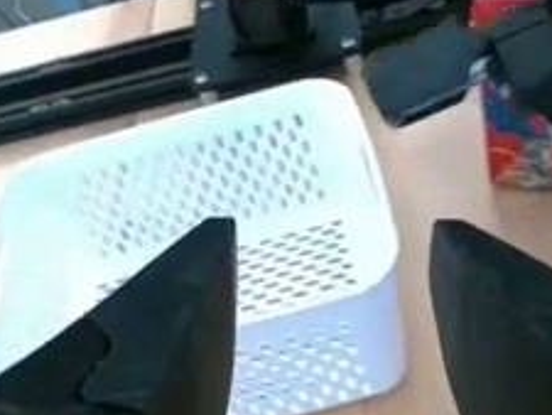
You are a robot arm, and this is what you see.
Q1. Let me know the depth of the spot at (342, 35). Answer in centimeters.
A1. about 55.6 centimeters

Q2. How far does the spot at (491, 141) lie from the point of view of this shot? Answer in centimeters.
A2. about 42.6 centimeters

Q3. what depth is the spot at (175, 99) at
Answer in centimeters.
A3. about 59.2 centimeters

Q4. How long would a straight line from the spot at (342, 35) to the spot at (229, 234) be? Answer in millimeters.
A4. about 475 millimeters

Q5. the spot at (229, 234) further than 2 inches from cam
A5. yes

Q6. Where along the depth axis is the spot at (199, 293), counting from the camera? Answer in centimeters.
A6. about 8.3 centimeters

